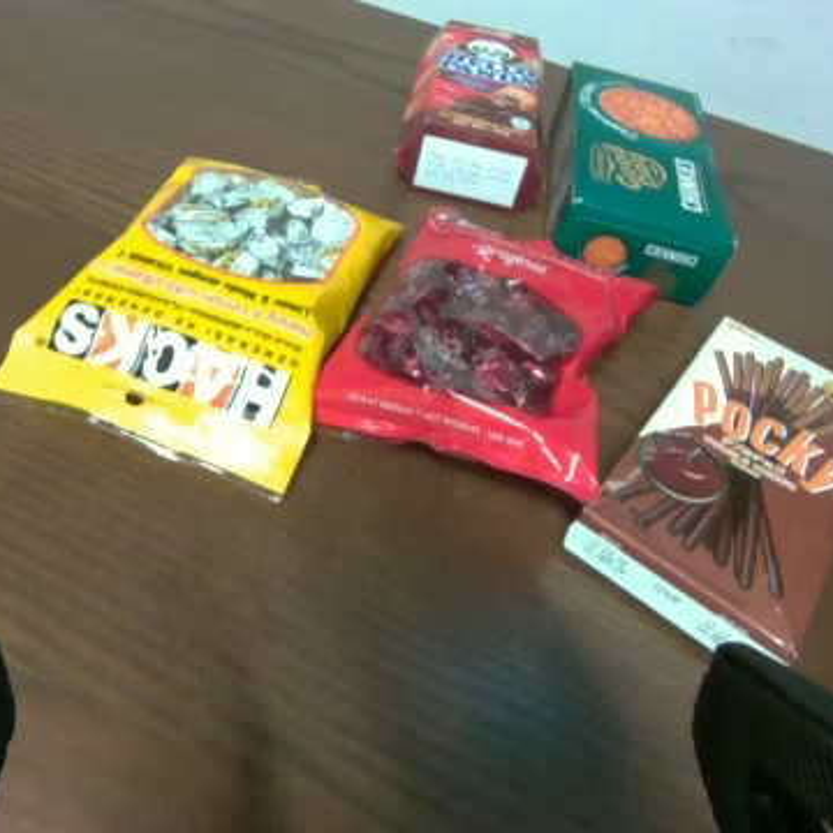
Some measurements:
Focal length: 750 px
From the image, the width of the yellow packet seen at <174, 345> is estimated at 98 millimetres.
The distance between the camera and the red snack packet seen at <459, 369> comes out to 276 millimetres.
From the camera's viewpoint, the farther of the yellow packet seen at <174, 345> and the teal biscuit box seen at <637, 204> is the teal biscuit box.
